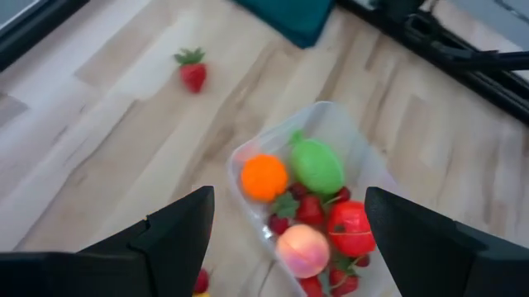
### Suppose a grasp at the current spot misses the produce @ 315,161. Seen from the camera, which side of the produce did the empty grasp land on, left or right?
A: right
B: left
B

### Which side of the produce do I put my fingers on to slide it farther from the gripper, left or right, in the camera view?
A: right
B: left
B

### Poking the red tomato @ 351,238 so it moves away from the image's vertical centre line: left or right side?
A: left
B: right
A

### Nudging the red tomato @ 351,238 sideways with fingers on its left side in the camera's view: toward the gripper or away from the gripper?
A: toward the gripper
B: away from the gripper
B

